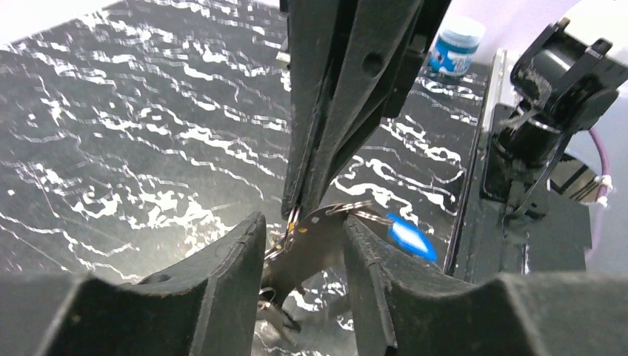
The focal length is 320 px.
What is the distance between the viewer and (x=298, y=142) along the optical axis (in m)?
0.142

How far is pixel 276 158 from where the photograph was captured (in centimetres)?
37.6

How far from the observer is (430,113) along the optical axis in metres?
0.458

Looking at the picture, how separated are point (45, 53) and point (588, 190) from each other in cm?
77.9

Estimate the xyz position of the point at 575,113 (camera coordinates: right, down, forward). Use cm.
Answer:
(26.5, -6.7, 31.3)

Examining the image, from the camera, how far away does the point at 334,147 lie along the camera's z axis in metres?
0.139

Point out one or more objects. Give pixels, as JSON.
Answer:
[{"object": "blue key", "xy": [411, 239]}, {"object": "keyring", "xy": [311, 241]}]

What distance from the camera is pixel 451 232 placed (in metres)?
0.326

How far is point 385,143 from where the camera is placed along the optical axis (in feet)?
1.339

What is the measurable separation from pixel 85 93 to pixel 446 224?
0.487 meters

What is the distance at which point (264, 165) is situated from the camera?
0.368 m

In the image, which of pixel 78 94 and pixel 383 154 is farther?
pixel 78 94

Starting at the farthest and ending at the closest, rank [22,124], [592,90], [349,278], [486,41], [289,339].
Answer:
[486,41] > [22,124] > [592,90] > [289,339] > [349,278]

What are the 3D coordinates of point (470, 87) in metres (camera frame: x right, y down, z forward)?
(0.263, -0.151, 0.514)

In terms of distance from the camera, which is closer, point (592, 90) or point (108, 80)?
point (592, 90)

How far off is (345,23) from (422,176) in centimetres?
28.5

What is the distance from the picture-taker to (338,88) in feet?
0.427

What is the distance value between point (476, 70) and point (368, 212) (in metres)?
0.531
